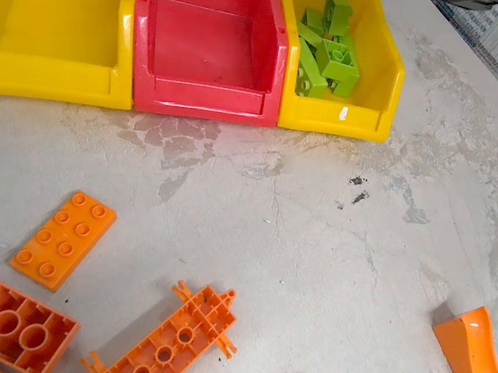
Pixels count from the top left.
(1) Of the red bin and the orange brick at pixel (71,232), which sits deeper in the scene? Reply in plain English.
Solution: The red bin, it's more distant.
(2) narrower than 70 mm, the orange brick at pixel (71,232)?
Solution: yep
